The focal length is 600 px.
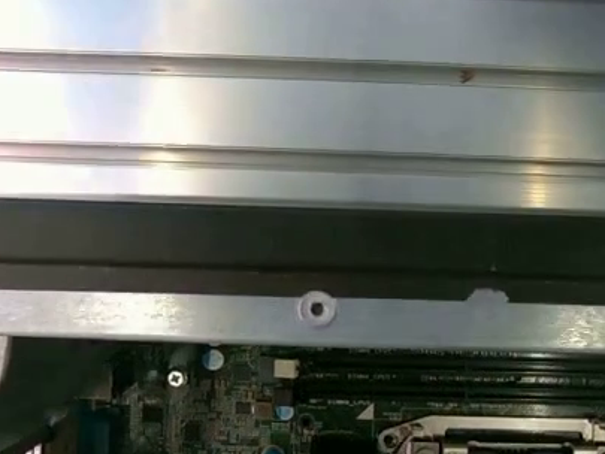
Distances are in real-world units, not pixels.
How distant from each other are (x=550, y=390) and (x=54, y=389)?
0.176 m

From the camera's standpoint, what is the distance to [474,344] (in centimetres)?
7.9

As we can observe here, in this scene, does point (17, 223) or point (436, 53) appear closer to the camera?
point (17, 223)

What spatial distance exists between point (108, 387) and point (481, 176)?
0.175 metres

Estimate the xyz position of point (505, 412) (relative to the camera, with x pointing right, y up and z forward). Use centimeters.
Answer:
(7.8, -7.1, 22.4)

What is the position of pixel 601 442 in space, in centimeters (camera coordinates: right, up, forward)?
(11.4, -8.2, 22.2)

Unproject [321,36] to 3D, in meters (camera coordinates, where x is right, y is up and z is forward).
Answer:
(0.009, 0.084, 0.262)

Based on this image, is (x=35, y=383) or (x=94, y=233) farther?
(x=35, y=383)

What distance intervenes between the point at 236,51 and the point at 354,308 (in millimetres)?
206

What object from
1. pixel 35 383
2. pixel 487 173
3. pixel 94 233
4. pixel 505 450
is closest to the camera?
pixel 94 233

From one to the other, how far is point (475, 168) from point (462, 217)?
19.2 cm

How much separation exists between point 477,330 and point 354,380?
15.2cm

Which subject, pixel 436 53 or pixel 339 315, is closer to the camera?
pixel 339 315

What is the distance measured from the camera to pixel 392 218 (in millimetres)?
79

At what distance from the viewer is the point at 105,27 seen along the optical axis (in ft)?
0.859

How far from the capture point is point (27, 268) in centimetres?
7.9

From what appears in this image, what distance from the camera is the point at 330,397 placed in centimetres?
22.4

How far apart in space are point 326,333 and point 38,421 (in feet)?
0.343

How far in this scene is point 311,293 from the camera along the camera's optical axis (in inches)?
3.11

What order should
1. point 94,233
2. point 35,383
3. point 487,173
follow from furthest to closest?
1. point 487,173
2. point 35,383
3. point 94,233

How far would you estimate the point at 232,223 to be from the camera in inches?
3.11

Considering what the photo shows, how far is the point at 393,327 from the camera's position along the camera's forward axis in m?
0.079

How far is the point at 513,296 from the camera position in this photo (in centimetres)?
7.9
